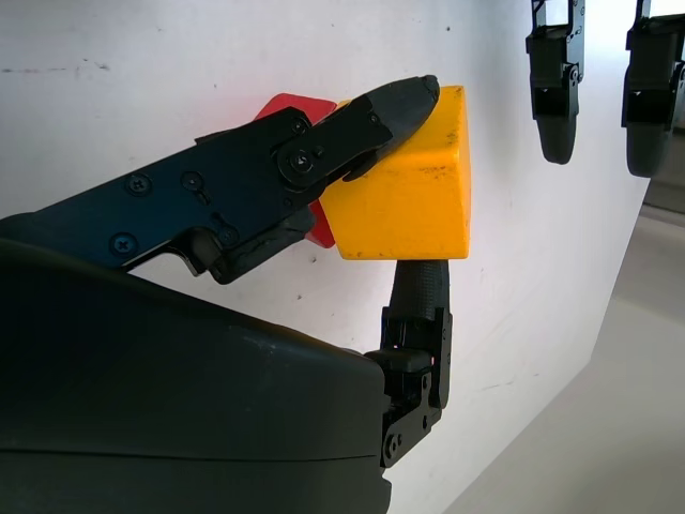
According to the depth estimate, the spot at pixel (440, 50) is 10.5 in from the camera.
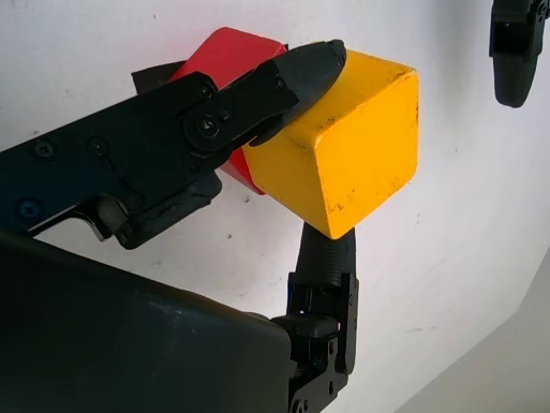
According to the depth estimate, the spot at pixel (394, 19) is 10.6 in from the camera.
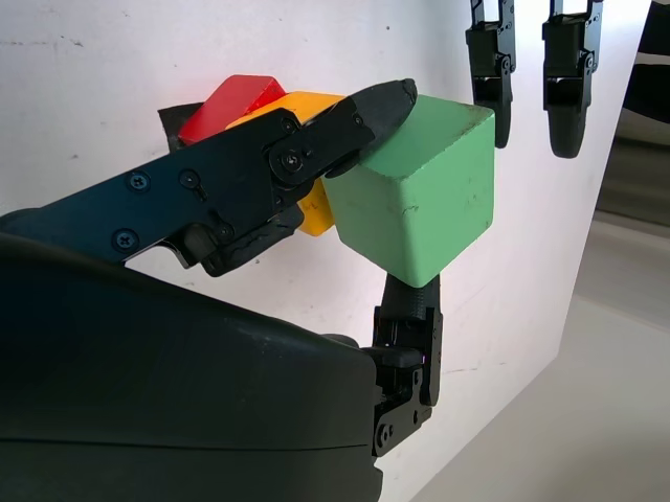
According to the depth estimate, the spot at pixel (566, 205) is 23.1 in from the camera.
